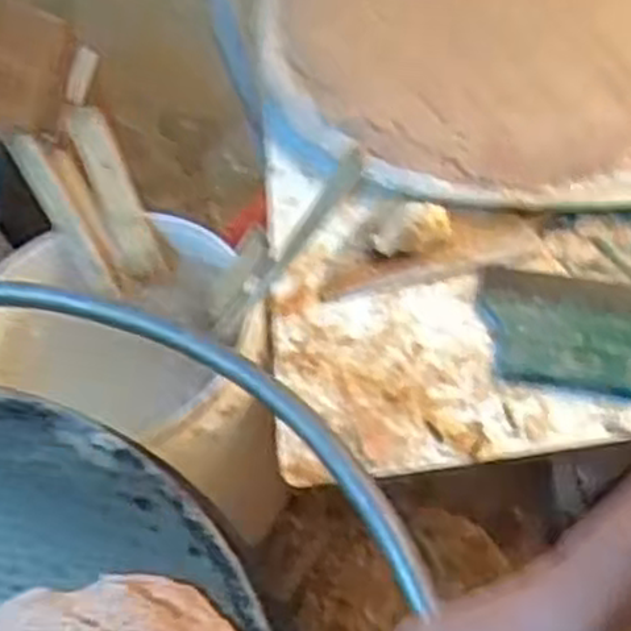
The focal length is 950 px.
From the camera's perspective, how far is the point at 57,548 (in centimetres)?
59.9

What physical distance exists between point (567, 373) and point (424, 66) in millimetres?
375

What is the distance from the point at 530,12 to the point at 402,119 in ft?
0.662

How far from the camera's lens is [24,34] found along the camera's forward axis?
4.750 ft

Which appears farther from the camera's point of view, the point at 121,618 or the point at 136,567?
the point at 136,567

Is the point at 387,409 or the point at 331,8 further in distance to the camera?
the point at 331,8

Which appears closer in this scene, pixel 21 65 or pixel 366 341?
pixel 366 341

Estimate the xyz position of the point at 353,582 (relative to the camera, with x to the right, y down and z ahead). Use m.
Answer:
(0.050, 0.327, 1.199)

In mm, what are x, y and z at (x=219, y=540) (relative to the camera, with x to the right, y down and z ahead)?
(-55, 131, 582)

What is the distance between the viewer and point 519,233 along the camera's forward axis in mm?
919

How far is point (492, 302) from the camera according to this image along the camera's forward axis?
0.880 metres

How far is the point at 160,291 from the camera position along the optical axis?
99.8 cm

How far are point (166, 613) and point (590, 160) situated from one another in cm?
61.7

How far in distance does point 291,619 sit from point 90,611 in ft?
2.259

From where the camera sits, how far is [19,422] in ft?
2.143

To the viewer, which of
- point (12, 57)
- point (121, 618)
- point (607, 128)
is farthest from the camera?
point (12, 57)

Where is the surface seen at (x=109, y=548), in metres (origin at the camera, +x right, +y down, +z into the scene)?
(-0.119, 0.136, 0.590)

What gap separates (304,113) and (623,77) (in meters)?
0.349

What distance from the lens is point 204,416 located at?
0.882m

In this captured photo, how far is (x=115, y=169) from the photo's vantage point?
989 mm

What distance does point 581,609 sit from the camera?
429mm

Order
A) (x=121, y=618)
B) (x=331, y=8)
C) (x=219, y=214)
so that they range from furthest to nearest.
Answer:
(x=219, y=214), (x=331, y=8), (x=121, y=618)

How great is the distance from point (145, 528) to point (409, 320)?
14.58 inches
